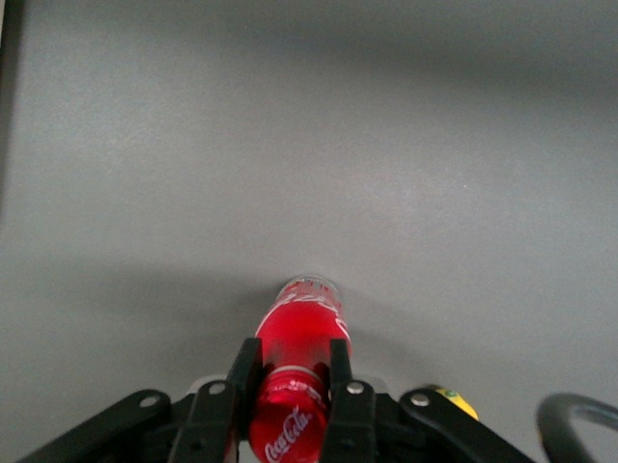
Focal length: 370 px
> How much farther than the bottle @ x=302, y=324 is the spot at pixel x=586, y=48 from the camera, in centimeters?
12.8
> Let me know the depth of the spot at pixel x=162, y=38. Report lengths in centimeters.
29.6
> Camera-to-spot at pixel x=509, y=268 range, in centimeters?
30.0
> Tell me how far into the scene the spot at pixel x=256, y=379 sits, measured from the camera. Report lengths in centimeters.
13.5
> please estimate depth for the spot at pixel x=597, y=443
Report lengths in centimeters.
30.3
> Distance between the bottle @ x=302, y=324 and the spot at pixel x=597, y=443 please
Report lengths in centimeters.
30.5
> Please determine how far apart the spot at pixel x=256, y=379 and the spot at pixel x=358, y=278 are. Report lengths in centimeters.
17.7
